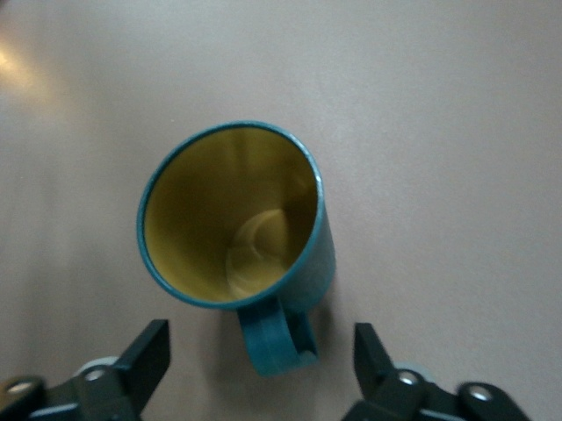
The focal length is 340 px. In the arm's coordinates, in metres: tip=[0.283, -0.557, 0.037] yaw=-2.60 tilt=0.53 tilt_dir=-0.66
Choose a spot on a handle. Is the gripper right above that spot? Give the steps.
Handle: pixel (279, 338)
Where the gripper would land: (282, 345)
Gap right in the picture ≈ 0.018 m
Gap up in the picture ≈ -0.001 m
Picture right, in the arm's axes = (cos(yaw), sin(yaw)) = (cos(-2.60), sin(-2.60)) = (-0.857, -0.516)
Picture up, in the arm's axes = (-sin(yaw), cos(yaw)) = (0.516, -0.857)
Move = gap right * picture right + gap up * picture up = 0.018 * (-0.857, -0.516) + (-0.001) * (0.516, -0.857) = (-0.016, -0.008) m
Goal = tip + move = (0.283, -0.557) + (-0.016, -0.008) = (0.267, -0.565) m
Length of the move = sqrt((-0.016)^2 + (-0.008)^2) = 0.018 m
Lined up (within 0.02 m)? 0.018 < 0.02, so yes
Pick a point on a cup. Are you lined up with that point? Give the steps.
Cup: pixel (234, 237)
Where the gripper would land: (282, 345)
Gap right in the picture ≈ -0.030 m
Gap up in the picture ≈ 0.070 m
Picture right, in the arm's axes = (cos(yaw), sin(yaw)) = (cos(-2.60), sin(-2.60)) = (-0.857, -0.516)
Picture up, in the arm's axes = (-sin(yaw), cos(yaw)) = (0.516, -0.857)
Move = gap right * picture right + gap up * picture up = -0.030 * (-0.857, -0.516) + 0.070 * (0.516, -0.857) = (0.062, -0.045) m
Goal = tip + move = (0.283, -0.557) + (0.062, -0.045) = (0.345, -0.602) m
Length of the move = sqrt(0.062^2 + (-0.045)^2) = 0.077 m
Lined up (within 0.02 m)? 0.077 >= 0.02, so no
